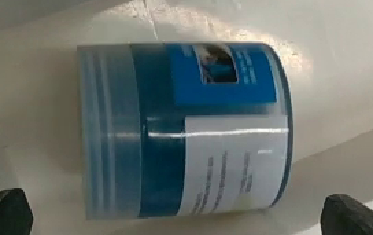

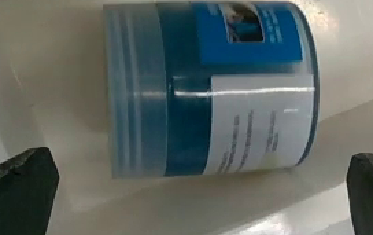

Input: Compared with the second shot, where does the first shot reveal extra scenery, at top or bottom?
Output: top
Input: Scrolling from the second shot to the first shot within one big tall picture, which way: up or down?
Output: up
